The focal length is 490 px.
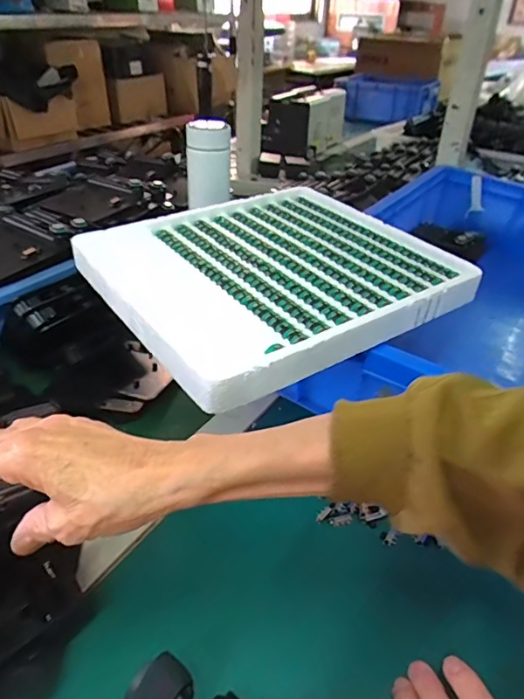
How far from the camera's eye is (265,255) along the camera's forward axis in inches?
20.45

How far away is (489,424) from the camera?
0.799ft

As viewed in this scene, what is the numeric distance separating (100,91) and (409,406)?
2.709m

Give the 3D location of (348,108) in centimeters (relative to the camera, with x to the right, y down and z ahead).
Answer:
(37.9, -105.0, 215.0)

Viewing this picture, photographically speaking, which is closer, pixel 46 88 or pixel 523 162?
pixel 523 162

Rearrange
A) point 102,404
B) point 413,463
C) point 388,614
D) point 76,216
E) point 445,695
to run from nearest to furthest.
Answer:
1. point 413,463
2. point 445,695
3. point 388,614
4. point 102,404
5. point 76,216

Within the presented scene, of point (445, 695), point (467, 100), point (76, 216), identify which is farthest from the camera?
point (467, 100)

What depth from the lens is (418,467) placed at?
24.2 centimetres

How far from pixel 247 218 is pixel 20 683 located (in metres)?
0.488

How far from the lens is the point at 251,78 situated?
1.086 metres

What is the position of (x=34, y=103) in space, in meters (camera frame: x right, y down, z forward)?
(-0.928, -1.002, 2.009)

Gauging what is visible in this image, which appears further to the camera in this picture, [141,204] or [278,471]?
[141,204]

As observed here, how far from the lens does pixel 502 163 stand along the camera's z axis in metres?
1.313

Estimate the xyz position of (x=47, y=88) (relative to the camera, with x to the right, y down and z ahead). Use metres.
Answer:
(-0.883, -1.074, 2.030)

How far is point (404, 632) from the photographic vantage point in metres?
0.367

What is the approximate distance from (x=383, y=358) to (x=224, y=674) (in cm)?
27.3

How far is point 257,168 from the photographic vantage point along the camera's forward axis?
1.190 meters

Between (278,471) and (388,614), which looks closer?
(278,471)

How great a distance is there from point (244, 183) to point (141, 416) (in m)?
0.787

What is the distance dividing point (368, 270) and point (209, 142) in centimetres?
37.5

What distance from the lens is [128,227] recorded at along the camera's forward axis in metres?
0.549

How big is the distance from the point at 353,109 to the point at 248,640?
7.249 ft

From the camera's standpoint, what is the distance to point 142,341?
422 millimetres
